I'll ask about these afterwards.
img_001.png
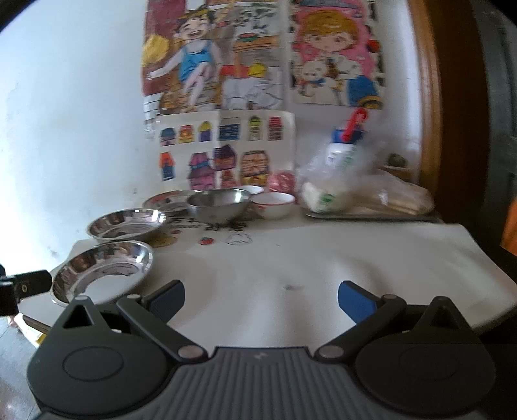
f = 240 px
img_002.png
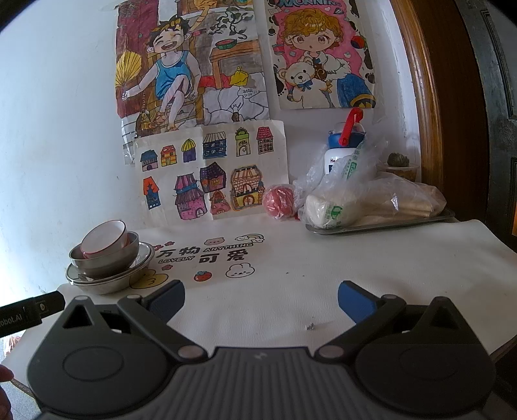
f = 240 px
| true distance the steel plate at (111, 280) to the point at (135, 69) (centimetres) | 49.9 |
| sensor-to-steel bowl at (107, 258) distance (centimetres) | 28.9 |
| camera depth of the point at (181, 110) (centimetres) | 49.1 |
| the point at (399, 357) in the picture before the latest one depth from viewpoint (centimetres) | 4.7 |
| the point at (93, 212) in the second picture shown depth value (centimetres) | 55.8 |
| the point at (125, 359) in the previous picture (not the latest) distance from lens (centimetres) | 4.6 |
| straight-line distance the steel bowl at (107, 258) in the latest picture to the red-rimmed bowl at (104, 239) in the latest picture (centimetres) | 5.1 |
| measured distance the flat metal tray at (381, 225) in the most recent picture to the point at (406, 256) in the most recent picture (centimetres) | 9.3 |
